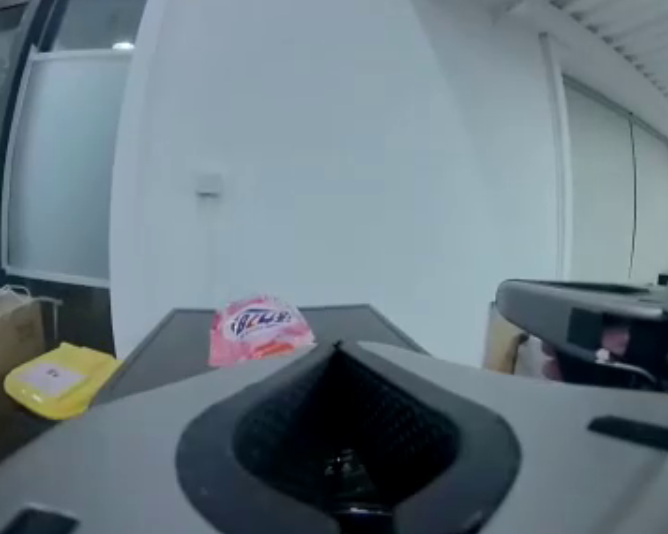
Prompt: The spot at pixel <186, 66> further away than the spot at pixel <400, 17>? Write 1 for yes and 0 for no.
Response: 0

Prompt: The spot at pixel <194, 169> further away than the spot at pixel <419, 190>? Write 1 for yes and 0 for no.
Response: 0

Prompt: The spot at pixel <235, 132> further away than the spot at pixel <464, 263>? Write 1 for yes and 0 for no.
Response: 0

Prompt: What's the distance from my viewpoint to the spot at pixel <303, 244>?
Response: That's 1090 millimeters.

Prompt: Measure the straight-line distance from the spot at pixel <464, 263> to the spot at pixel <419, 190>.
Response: The distance is about 428 millimeters.

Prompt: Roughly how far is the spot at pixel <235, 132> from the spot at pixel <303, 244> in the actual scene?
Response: 504 millimeters

